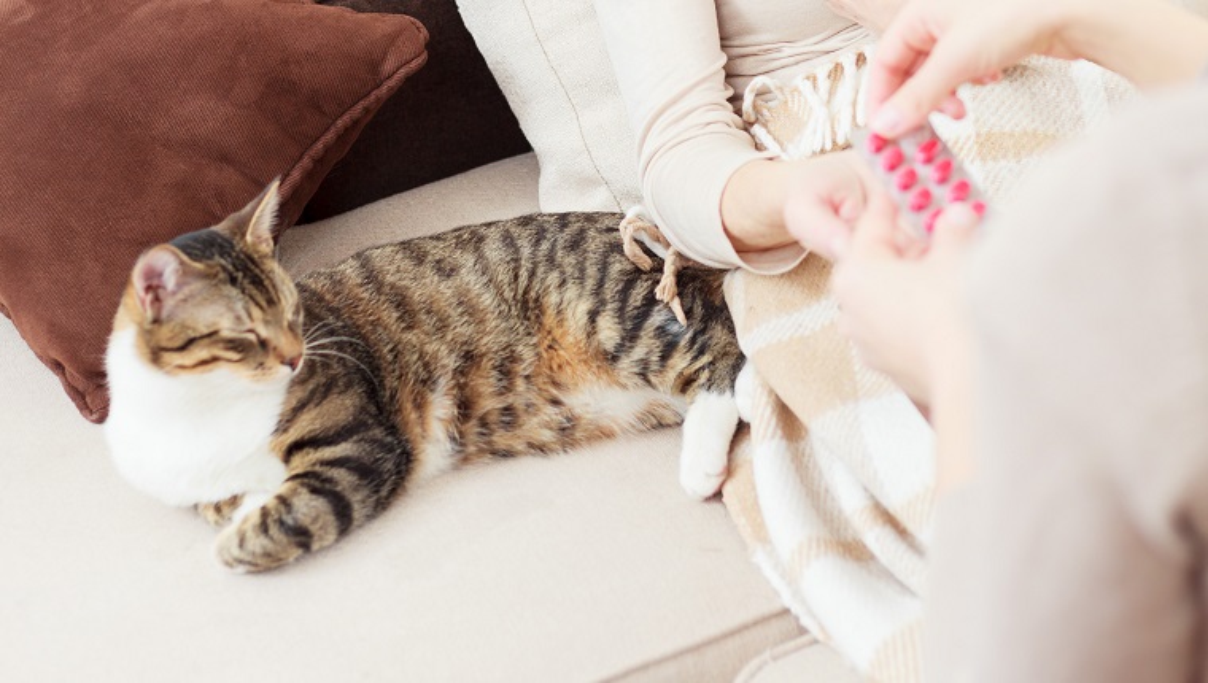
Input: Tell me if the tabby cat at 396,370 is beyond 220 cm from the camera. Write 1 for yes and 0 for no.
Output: 0
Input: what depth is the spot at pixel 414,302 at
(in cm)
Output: 116.5 cm.
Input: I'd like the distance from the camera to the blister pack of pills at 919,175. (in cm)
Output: 78.4 cm.
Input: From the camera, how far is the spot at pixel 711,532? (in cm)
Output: 100.6 cm.
